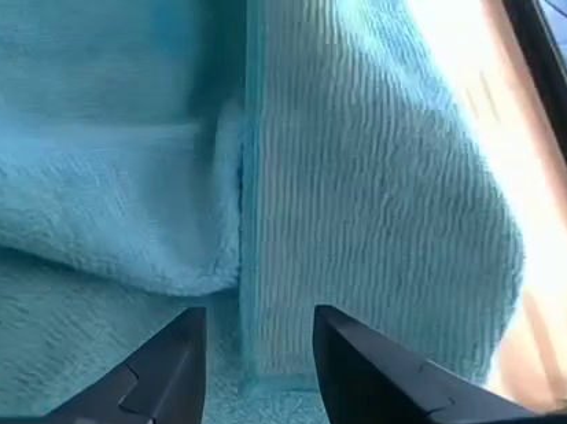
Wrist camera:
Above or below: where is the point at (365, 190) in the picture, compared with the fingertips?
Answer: Above
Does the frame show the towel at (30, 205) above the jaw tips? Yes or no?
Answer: Yes
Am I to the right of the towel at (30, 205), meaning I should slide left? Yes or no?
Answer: Yes
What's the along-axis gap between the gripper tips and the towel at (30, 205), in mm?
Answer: 12
